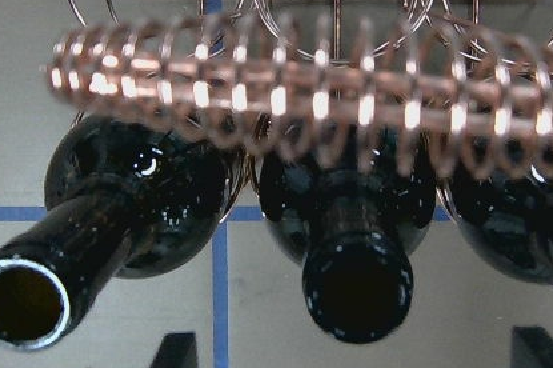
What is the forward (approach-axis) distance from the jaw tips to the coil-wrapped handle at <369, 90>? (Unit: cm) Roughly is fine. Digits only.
2
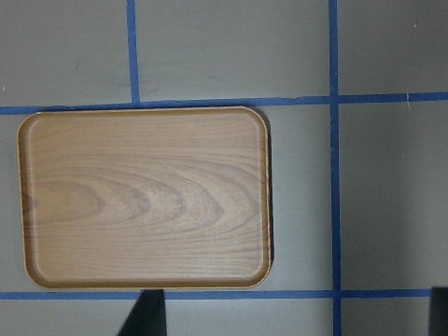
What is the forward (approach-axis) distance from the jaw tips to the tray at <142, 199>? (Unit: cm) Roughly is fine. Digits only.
37
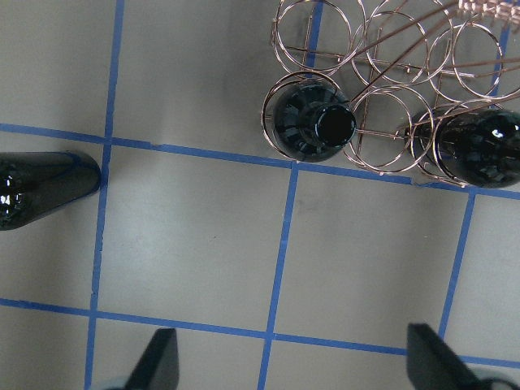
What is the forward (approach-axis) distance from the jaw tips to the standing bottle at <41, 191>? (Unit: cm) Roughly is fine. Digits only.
20
